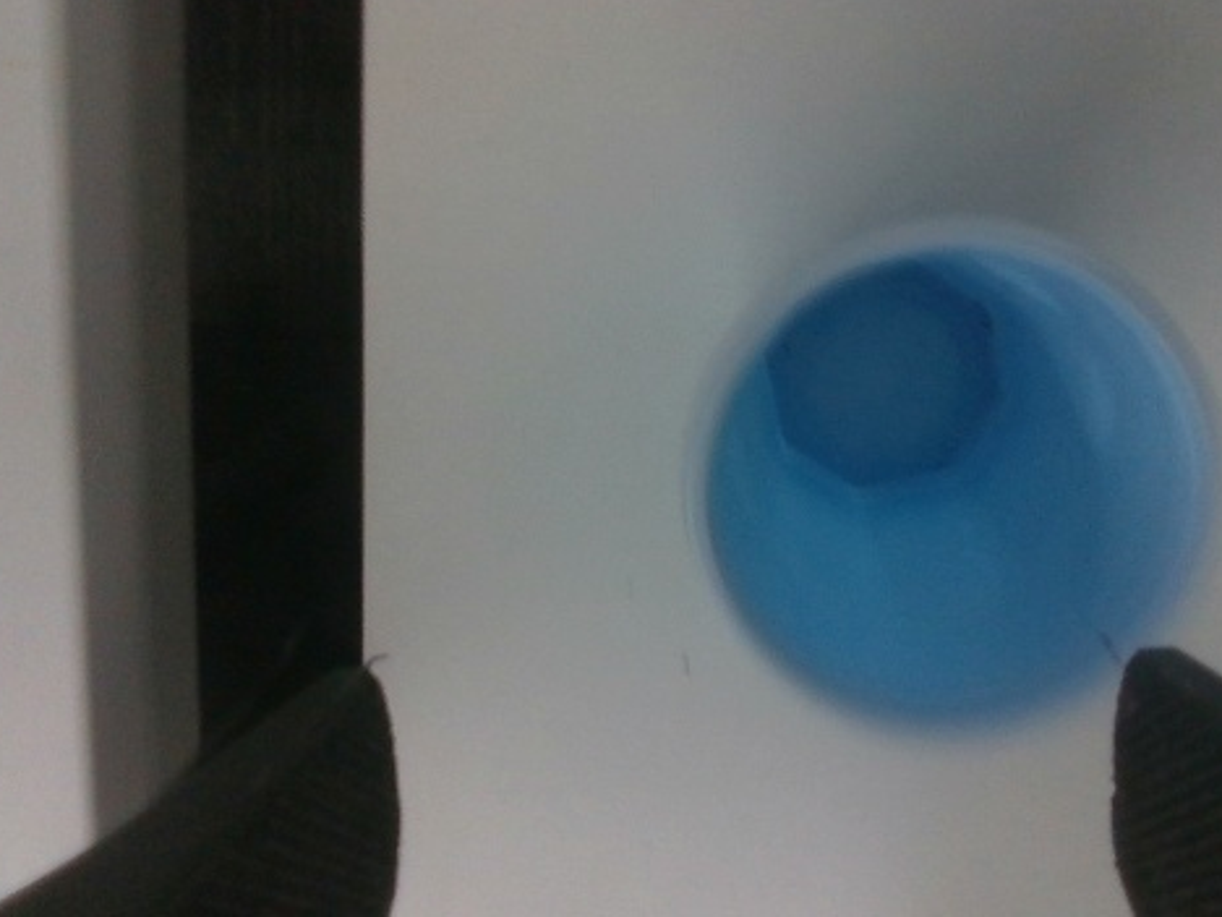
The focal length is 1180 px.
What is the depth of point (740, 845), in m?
0.255
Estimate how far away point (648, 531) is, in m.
0.239
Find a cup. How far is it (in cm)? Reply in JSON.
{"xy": [962, 474], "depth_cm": 22.6}
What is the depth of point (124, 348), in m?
0.232
